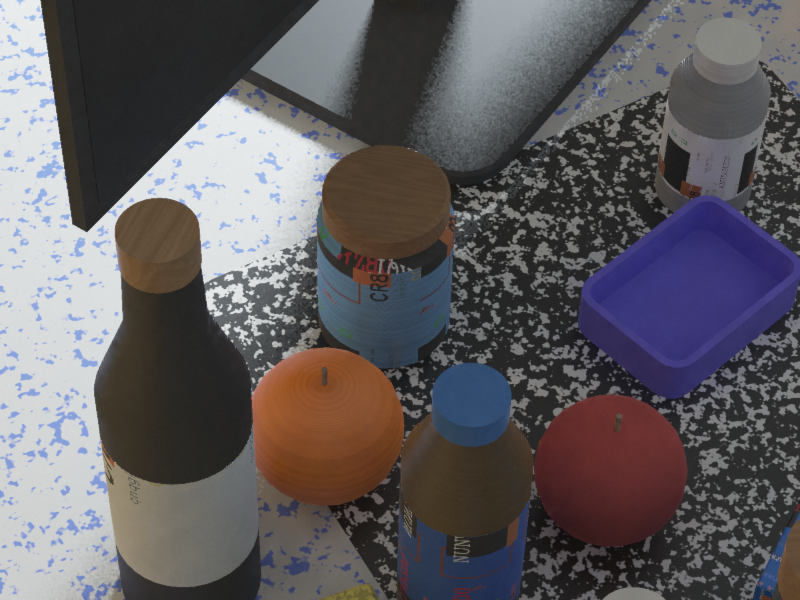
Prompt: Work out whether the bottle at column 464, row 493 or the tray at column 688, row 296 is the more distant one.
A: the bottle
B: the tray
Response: B: the tray

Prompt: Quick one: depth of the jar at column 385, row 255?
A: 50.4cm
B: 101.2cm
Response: B: 101.2cm

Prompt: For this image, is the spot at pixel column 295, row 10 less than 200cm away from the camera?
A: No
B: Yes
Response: B: Yes

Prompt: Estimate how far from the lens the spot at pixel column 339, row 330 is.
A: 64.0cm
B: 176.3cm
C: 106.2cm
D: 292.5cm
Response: C: 106.2cm

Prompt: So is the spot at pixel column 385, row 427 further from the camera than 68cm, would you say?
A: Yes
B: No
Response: A: Yes

